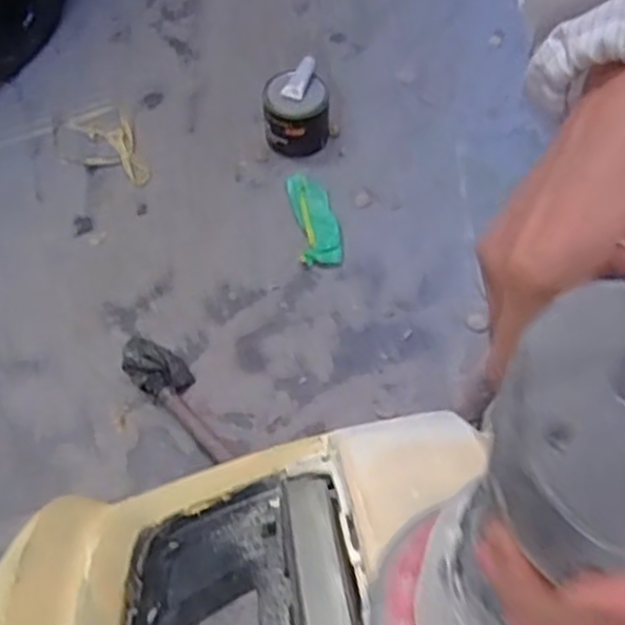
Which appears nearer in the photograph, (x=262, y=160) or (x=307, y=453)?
(x=307, y=453)

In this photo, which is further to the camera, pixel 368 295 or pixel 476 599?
pixel 368 295

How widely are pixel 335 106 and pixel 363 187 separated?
259 millimetres

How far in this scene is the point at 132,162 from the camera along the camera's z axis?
1.83m

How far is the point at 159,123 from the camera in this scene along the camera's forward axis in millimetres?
1898

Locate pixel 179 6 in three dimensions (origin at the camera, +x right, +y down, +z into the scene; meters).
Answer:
(-0.370, -0.845, 2.177)

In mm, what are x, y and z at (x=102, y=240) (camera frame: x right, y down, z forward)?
(-471, -158, 1707)

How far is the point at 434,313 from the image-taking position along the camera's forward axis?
162.1cm

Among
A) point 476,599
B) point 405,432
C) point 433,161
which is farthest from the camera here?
point 433,161

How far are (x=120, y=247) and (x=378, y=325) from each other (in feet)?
1.98

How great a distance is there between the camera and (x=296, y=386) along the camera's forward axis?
1.52 m

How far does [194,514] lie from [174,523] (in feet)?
0.05

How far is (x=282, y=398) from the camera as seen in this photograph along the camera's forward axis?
151.5 cm

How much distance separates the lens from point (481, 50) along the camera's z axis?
2.08 meters

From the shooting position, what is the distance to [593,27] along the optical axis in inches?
11.59

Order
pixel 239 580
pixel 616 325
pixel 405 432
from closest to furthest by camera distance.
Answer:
1. pixel 616 325
2. pixel 239 580
3. pixel 405 432

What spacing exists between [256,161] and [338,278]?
1.272ft

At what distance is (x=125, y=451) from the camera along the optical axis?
144.3 centimetres

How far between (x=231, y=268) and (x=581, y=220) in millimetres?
1443

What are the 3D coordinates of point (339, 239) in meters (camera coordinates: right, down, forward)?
(0.061, -0.159, 1.688)

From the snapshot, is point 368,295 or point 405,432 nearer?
point 405,432

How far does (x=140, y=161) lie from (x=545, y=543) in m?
1.76

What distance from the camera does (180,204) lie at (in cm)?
178.5
